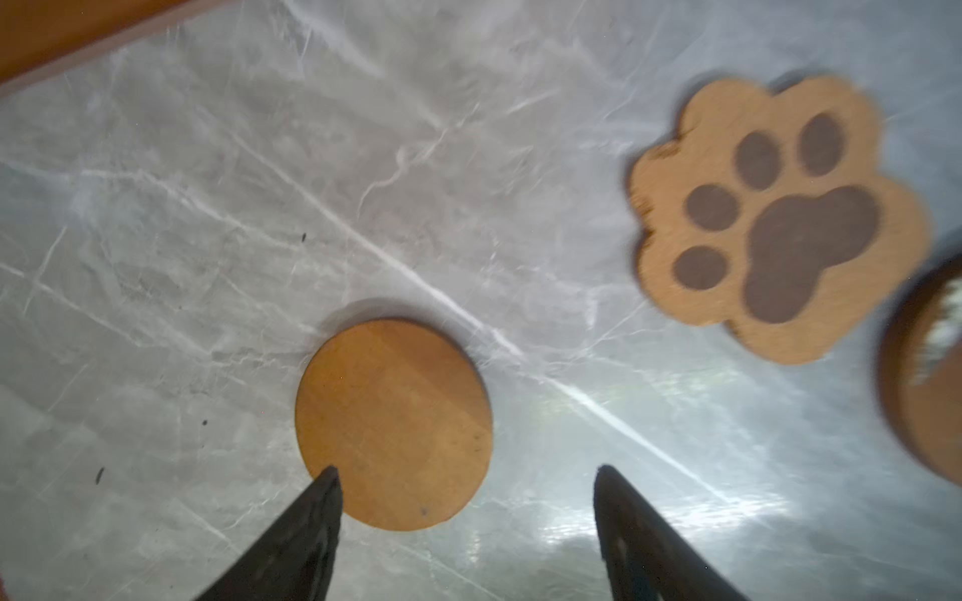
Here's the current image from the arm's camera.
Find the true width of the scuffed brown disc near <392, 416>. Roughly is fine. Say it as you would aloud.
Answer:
Eleven centimetres.
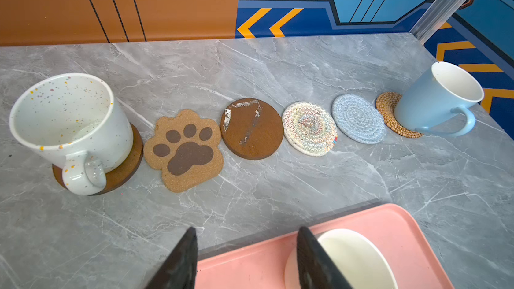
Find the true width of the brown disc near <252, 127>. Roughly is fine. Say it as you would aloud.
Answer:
Eleven centimetres.
